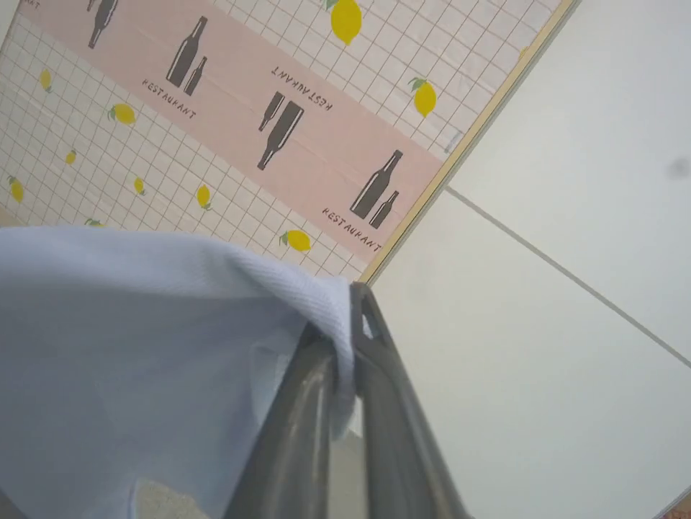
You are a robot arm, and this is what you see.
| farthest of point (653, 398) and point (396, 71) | point (653, 398) |
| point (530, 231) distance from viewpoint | 953 millimeters |
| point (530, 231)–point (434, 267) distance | 266 millimeters |
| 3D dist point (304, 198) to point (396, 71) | 366 millimeters |
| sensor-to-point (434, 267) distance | 1033 millimeters |
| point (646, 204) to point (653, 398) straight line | 552 millimeters |
